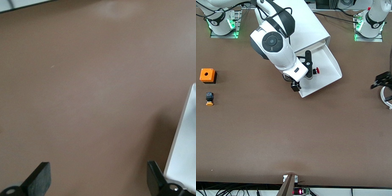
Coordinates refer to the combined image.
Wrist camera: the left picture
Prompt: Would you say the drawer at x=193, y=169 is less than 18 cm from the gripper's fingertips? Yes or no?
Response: no

